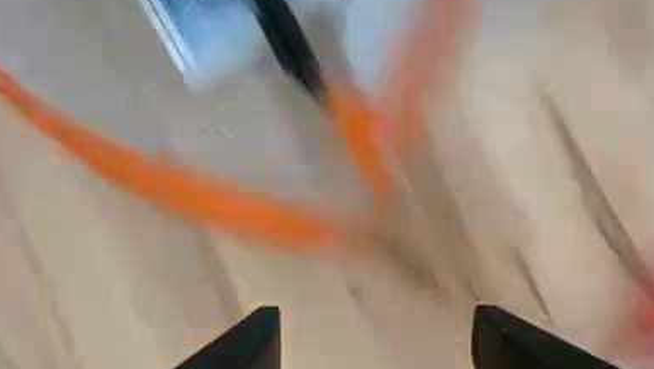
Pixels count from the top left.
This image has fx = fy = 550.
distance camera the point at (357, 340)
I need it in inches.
9.4 inches

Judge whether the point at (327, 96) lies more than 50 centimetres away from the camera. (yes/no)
no

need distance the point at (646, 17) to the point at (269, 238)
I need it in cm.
17.9 centimetres

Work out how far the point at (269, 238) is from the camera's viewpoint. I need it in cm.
23.7 centimetres

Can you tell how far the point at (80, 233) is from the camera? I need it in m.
0.239 metres

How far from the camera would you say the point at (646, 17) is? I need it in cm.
22.8 centimetres

